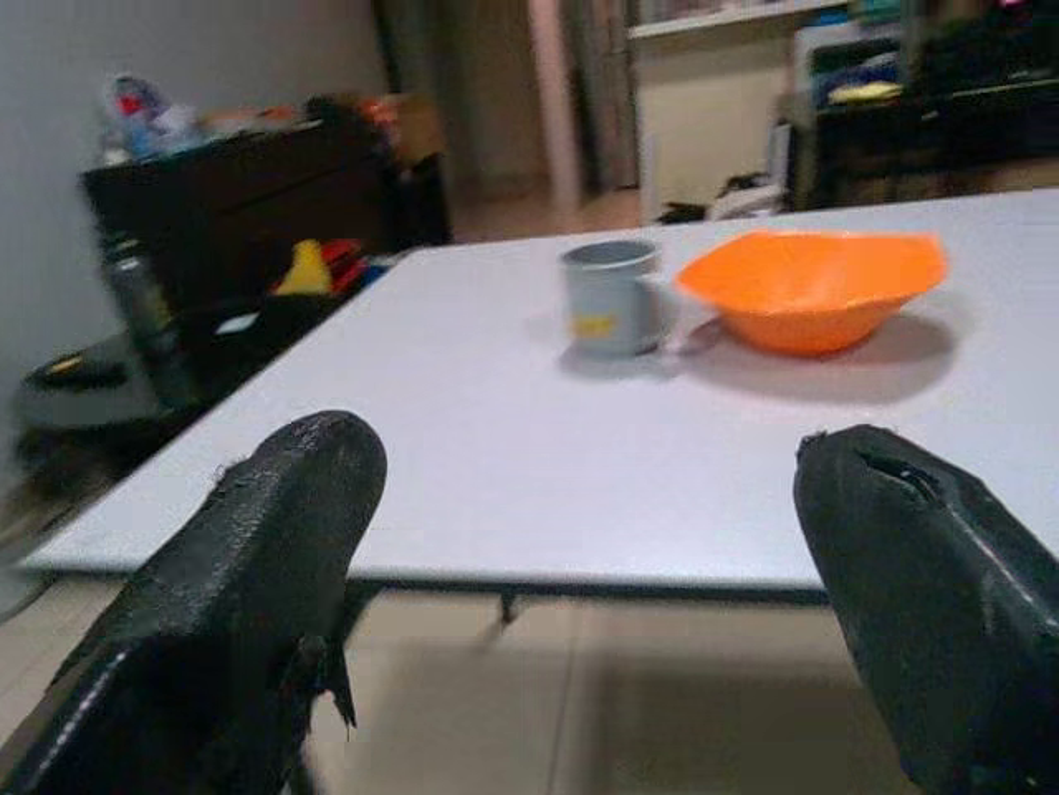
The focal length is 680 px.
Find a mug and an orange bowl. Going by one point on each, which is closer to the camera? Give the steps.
Mug: at (616, 298), depth ≈ 49.6 cm
Orange bowl: at (848, 277), depth ≈ 54.9 cm
Compare the depths: 49.6 < 54.9
Closer to the camera: mug
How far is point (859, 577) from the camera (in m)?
0.083
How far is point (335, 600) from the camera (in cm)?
8.6
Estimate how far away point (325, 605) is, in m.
0.081
